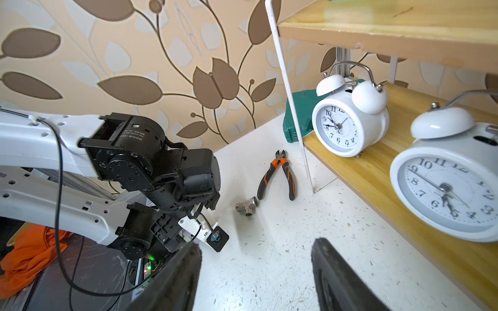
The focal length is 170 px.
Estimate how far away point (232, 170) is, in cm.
54.4
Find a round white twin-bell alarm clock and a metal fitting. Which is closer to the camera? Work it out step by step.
Round white twin-bell alarm clock: pixel (445, 171), depth ≈ 14.4 cm
Metal fitting: pixel (246, 206), depth ≈ 42.6 cm
Comparison: 14.4 < 42.6
Answer: round white twin-bell alarm clock
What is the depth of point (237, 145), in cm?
61.3
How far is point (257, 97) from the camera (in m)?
0.66
